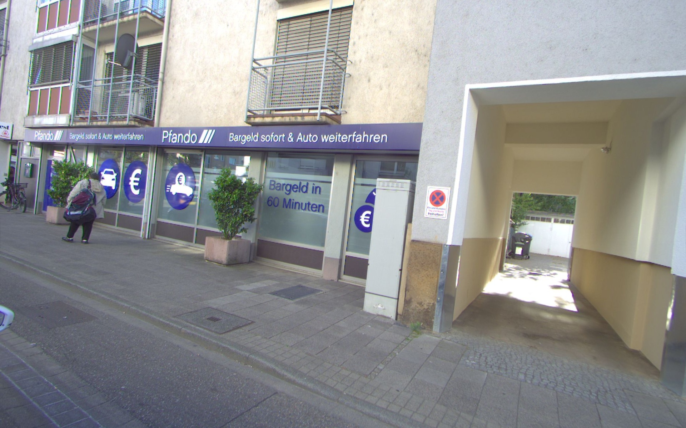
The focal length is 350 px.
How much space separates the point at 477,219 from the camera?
20.5 feet

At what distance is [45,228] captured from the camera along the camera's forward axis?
9730 mm

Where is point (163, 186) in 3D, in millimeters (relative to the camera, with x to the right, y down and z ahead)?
(-4996, -1006, 9752)

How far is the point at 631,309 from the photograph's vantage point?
17.0 feet

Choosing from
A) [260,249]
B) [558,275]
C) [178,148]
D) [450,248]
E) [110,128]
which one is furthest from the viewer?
[558,275]

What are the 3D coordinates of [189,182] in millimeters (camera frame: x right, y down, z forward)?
(-4003, -1022, 9128)

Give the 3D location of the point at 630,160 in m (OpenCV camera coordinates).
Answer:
(4.84, -1.03, 5.96)

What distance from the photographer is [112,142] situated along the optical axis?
9880 mm

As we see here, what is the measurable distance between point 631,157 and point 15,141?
19705mm

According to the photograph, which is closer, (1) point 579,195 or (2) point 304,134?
(2) point 304,134

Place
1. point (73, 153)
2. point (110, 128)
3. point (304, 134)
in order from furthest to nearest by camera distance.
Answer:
point (73, 153), point (110, 128), point (304, 134)

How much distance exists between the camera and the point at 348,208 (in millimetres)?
6921

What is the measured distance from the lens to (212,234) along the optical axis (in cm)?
867

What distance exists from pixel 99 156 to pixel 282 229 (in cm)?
751

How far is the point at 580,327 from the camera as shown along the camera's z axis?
19.3ft

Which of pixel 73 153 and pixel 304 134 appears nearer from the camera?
pixel 304 134

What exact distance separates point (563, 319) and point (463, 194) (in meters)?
3.58

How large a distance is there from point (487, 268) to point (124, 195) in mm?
10243

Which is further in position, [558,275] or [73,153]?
[558,275]

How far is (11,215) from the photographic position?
1197cm

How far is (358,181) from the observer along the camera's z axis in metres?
7.04

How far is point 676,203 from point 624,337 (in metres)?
2.27

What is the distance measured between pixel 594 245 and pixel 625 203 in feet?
9.41
